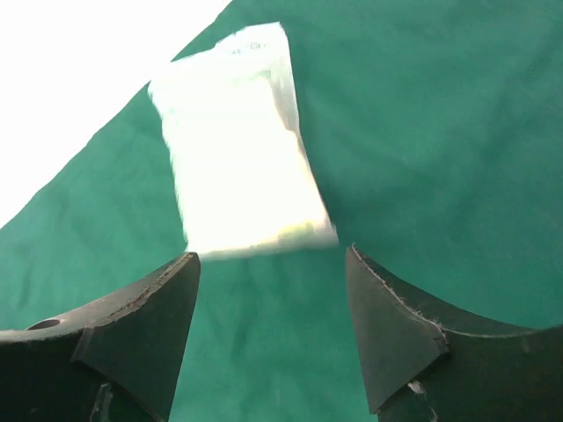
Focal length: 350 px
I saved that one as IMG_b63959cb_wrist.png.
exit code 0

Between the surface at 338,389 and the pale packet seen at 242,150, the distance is 151 millimeters.
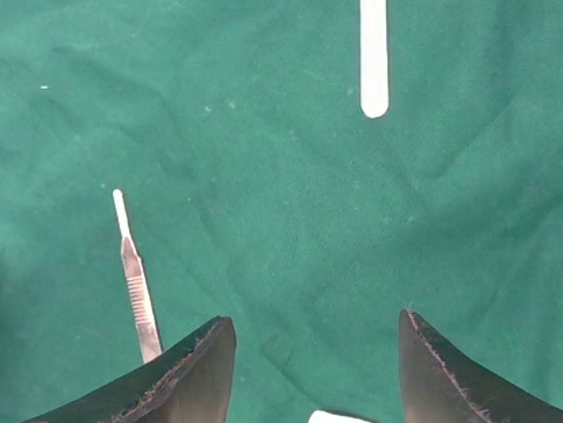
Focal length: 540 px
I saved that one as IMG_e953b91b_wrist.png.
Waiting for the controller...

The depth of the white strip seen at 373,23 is 229 millimeters.
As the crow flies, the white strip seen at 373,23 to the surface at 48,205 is 178 millimeters.
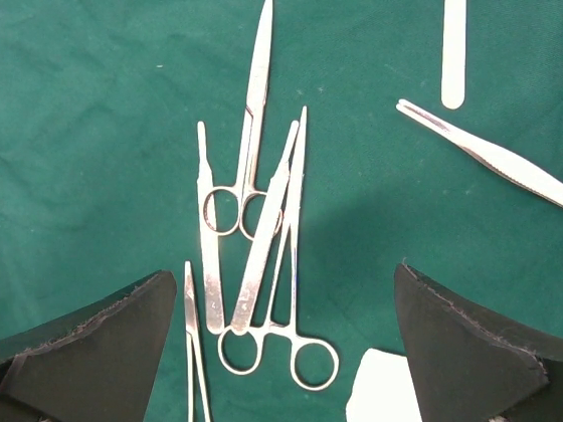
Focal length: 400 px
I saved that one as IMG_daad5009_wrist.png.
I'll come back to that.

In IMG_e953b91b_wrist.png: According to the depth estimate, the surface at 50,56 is 273 millimeters from the camera.
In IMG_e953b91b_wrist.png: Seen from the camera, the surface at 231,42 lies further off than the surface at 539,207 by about 37 millimeters.
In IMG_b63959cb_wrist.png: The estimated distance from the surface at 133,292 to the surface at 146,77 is 197 millimeters.
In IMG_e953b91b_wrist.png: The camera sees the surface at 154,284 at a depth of 262 millimeters.
